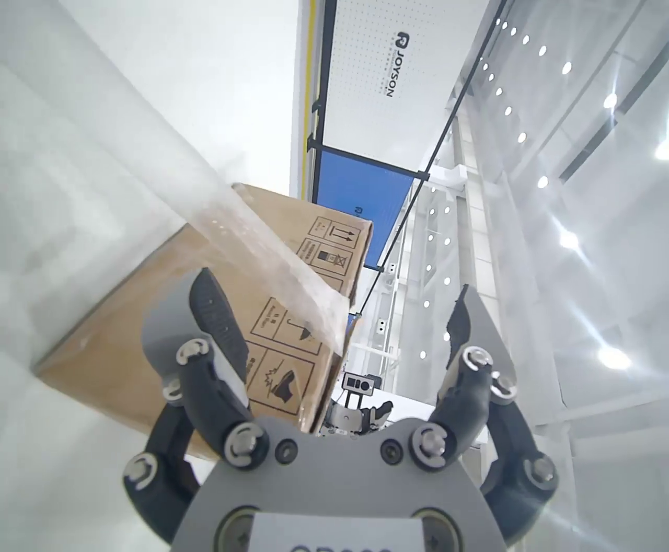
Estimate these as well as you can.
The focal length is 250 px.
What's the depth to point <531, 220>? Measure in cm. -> 496.2 cm
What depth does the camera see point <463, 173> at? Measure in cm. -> 606.5 cm
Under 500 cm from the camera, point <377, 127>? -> Yes
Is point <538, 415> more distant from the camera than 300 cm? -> Yes
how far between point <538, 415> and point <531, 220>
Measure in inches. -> 143.9 in
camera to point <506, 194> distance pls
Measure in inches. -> 223.4 in
